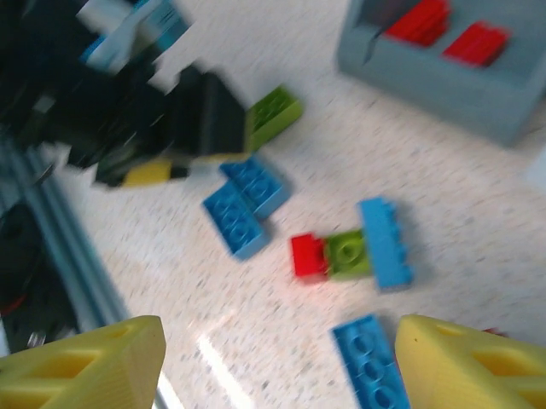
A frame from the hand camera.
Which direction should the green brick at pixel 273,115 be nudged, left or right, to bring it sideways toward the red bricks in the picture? right
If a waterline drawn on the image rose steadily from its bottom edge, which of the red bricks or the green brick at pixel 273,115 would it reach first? the green brick
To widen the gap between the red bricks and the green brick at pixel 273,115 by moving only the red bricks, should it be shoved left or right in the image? right
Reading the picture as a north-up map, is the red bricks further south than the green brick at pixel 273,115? no
